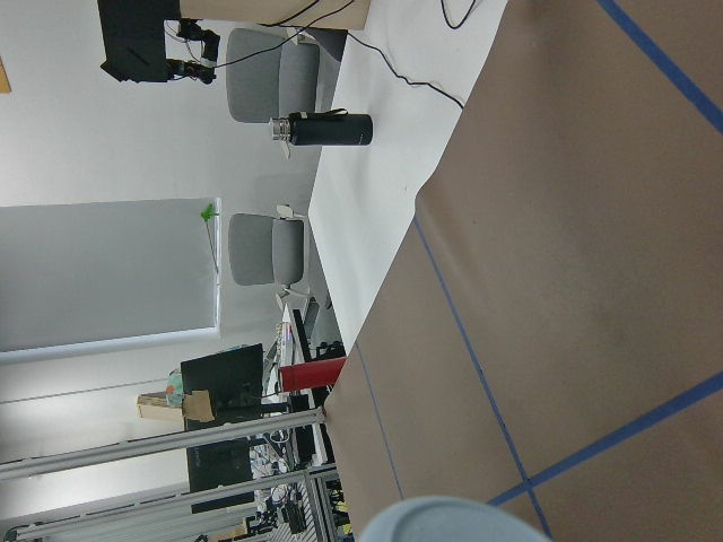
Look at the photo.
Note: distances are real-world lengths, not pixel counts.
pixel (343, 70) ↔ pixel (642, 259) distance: 107.9 centimeters
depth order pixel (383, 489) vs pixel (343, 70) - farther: pixel (343, 70)
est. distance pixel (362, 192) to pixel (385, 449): 60.9 centimeters
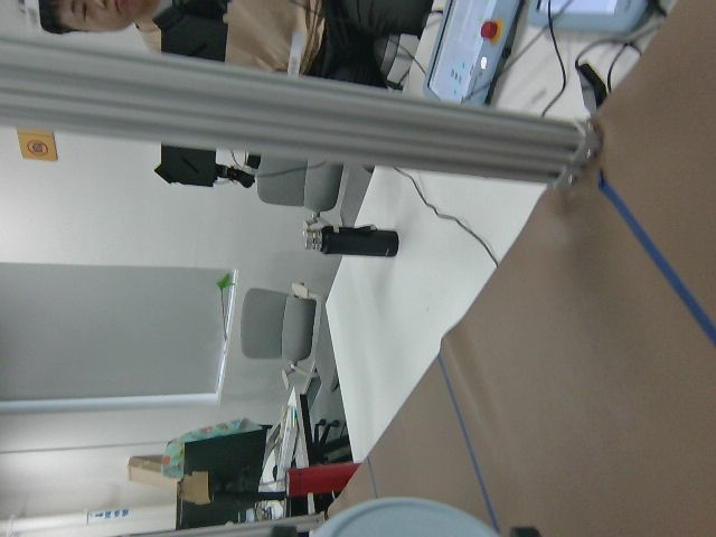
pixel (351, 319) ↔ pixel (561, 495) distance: 103.5 centimeters
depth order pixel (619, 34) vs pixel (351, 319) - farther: pixel (351, 319)
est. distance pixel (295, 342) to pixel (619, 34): 264.5 centimeters
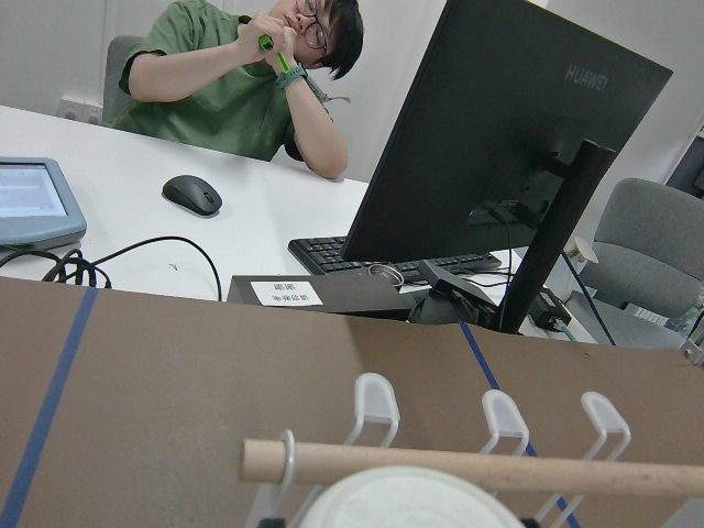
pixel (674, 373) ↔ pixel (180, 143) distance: 98.4 centimeters
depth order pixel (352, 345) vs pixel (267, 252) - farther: pixel (267, 252)
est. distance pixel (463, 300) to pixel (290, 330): 35.5 centimeters
